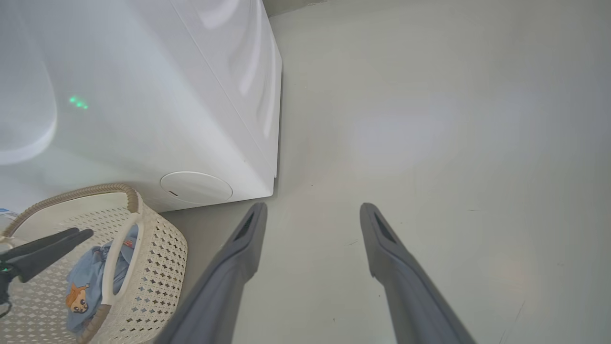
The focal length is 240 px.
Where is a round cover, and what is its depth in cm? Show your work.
Position in the image: (195, 188)
Opposite edges: (161, 179), (230, 196)
Apparent size = sqrt((230 - 161)^2 + (196 - 179)^2) = 71 px
True size: about 10.5 cm
Distance = focal length * true size / apparent size = 240 * 10.5 / 71 = 35.5 cm
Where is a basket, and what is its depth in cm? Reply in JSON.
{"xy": [157, 249], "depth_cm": 33.3}
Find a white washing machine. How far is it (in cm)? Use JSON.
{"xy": [143, 96], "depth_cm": 22.0}
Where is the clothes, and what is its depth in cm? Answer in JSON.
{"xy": [86, 282], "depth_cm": 32.8}
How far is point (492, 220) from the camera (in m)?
0.32
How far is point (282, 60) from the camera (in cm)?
66.7
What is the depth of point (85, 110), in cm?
23.2
